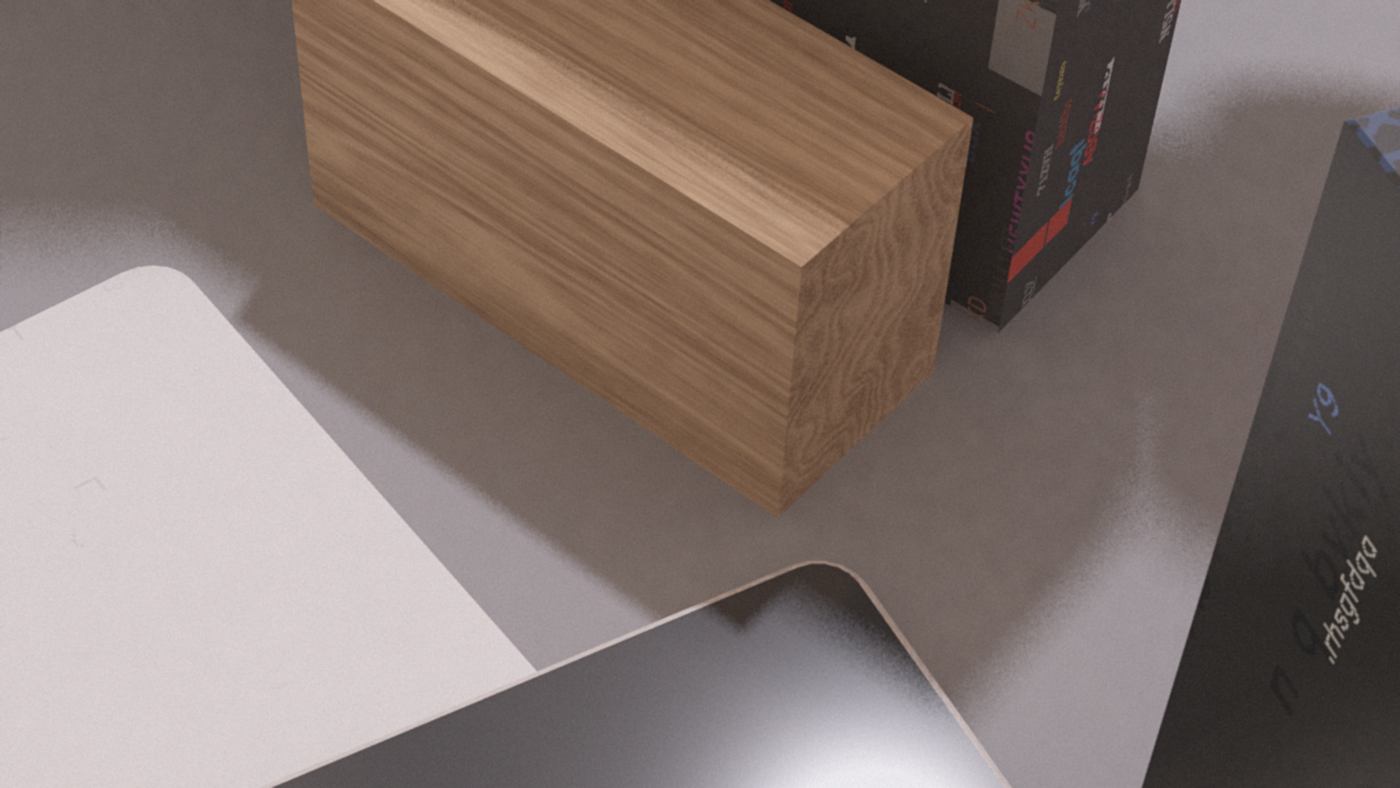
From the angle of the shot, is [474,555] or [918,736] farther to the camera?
[474,555]

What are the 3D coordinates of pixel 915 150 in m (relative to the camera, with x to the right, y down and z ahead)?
(0.041, -0.046, 0.499)

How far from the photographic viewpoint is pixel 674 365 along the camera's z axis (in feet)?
1.73

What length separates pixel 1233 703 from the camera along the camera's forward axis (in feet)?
1.28

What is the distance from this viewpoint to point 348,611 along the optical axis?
1.690 feet

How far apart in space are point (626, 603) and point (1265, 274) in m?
0.17

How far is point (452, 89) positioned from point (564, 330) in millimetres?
58

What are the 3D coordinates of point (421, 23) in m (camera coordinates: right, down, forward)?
(-0.055, -0.073, 0.517)

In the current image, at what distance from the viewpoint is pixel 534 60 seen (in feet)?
1.68

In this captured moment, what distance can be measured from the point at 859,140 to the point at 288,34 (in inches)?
7.20

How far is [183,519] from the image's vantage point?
52.9cm

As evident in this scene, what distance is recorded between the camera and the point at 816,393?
1.691 feet

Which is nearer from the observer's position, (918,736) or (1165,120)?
(918,736)

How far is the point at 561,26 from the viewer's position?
1.700 feet

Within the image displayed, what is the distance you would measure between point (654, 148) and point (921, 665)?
111 millimetres

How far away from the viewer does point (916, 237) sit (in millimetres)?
514

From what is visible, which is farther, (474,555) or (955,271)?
(955,271)

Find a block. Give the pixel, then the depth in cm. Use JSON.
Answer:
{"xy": [654, 205], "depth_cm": 49.8}
